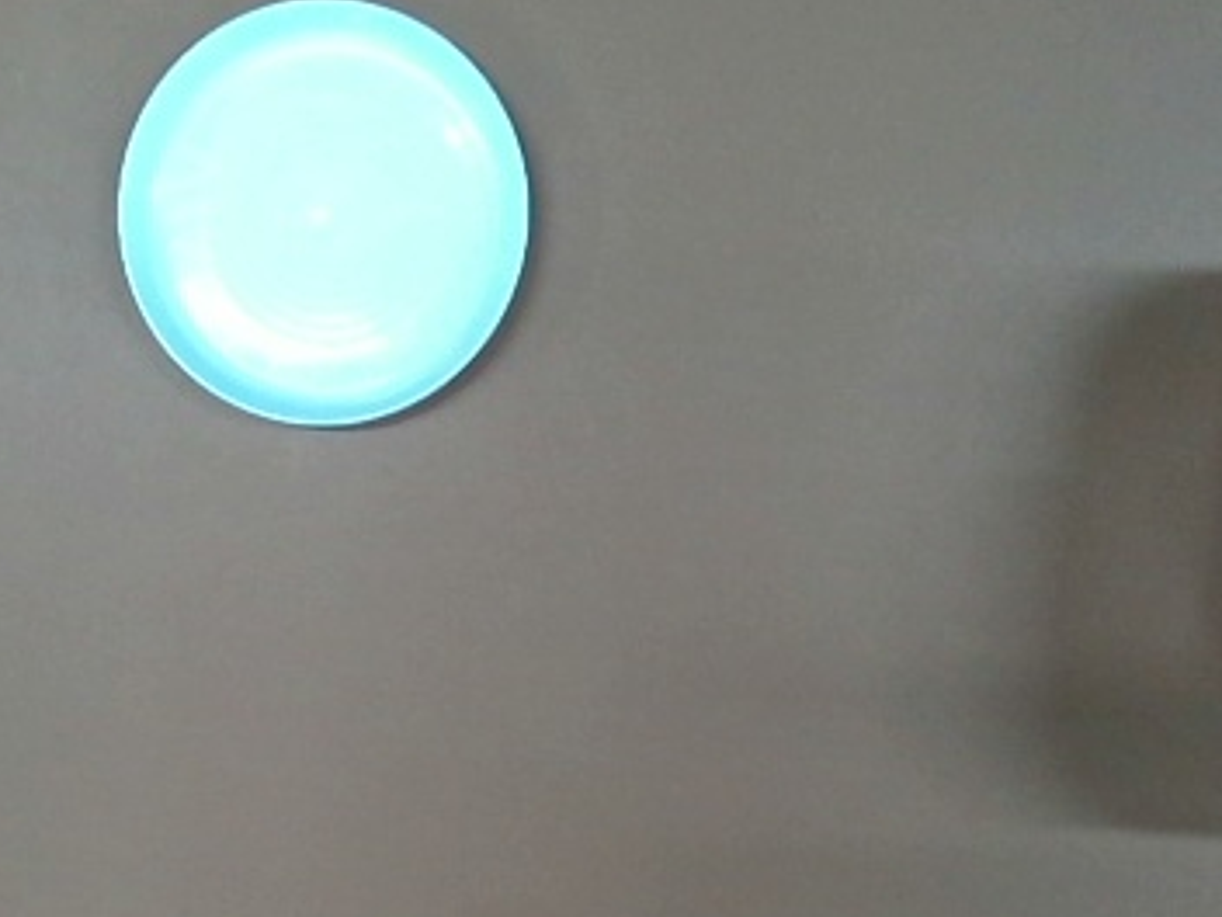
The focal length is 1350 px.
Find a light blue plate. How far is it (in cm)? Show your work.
Position in the image: (324, 178)
Edge pixels: (300, 420), (347, 2)
Apparent size = √((347 - 300)² + (420 - 2)²) = 421 px
Real size ≈ 18.3 cm
Distance = focal length × real size / apparent size = 1350 × 18.3 / 421 = 58.7 cm
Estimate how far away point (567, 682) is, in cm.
63.9
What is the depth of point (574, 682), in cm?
63.8
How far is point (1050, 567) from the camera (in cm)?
61.7
